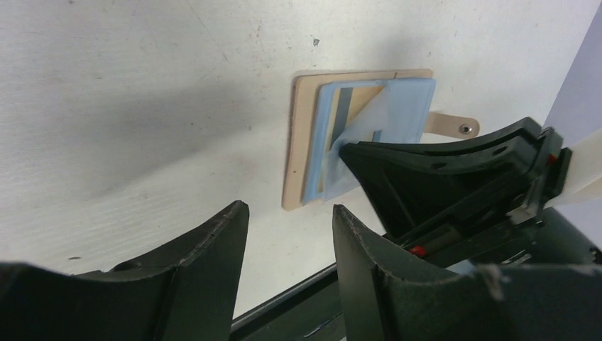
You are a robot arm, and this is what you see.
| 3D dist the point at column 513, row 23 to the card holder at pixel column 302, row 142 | 0.30 m |
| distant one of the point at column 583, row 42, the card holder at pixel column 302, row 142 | The point at column 583, row 42 |
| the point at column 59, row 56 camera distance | 0.12 m |
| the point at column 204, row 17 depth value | 0.15 m |
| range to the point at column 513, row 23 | 0.34 m |
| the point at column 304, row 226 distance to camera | 0.27 m |
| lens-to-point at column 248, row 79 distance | 0.18 m |
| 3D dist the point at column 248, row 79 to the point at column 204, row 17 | 0.04 m |
